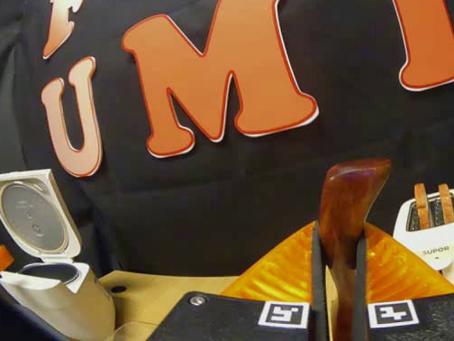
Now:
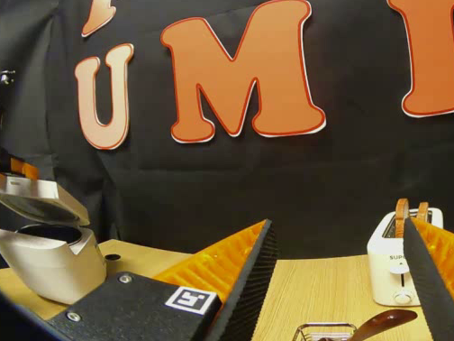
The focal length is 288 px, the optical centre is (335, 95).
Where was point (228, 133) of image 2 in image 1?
[209, 138]
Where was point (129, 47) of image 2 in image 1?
[90, 60]
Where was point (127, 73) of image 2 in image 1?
[92, 89]
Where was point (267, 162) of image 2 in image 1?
[259, 166]
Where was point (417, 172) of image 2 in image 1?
[427, 153]
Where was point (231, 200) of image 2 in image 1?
[228, 214]
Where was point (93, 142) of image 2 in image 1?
[70, 170]
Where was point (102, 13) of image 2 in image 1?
[60, 30]
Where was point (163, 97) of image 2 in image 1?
[132, 109]
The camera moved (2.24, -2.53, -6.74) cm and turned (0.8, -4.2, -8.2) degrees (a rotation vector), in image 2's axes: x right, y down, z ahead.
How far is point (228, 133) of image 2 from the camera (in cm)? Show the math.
Same point in image 1: (209, 138)
Lens distortion: too large to triangulate
Depth by eye ≈ 56.1 cm
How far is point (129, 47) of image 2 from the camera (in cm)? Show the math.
Same point in image 1: (90, 60)
Lens distortion: too large to triangulate
Depth by eye ≈ 60.2 cm
